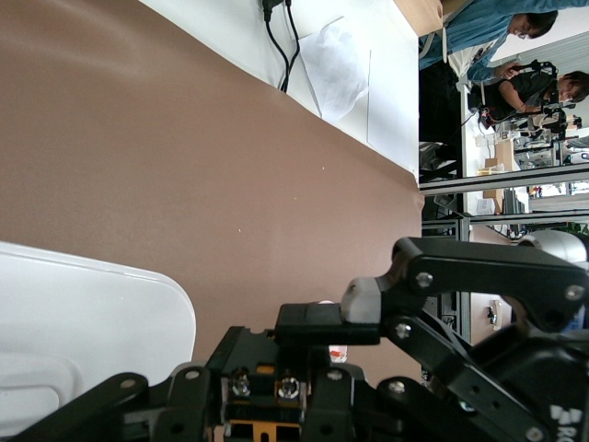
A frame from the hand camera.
> Check whether the distance from the camera to pixel (167, 40) is below 820 mm.
Yep
> please estimate depth for pixel (326, 101)
Reply in plain English.
The scene depth at pixel (326, 101) is 840 mm.
> Depth reading at pixel (69, 307)? Reply in plain English.
In camera coordinates, pixel (69, 307) has a depth of 272 mm.
> ok so pixel (98, 391) and pixel (417, 147), which one is further away from the camera in this shot
Reply in plain English.
Between pixel (417, 147) and pixel (98, 391), the one that lies farther from the camera is pixel (417, 147).
> What's the camera depth reading for pixel (292, 354)? Reply in plain English.
Pixel (292, 354) sits 127 mm from the camera.
> What's the depth of pixel (78, 103) in this frame? Reply in plain English.
Pixel (78, 103) lies at roughly 420 mm from the camera.
